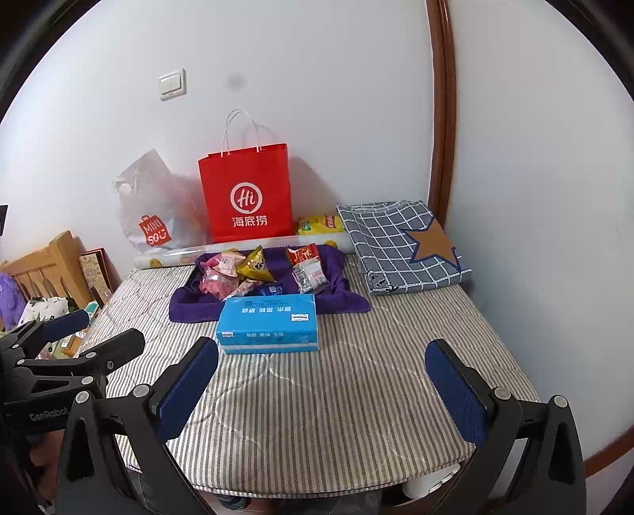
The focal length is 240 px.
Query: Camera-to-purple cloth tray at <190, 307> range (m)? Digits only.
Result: 0.408
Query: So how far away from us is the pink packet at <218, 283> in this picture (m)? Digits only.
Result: 0.453
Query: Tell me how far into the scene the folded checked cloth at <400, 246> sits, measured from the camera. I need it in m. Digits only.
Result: 0.577
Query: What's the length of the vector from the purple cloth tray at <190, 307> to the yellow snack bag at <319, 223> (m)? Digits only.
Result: 0.423
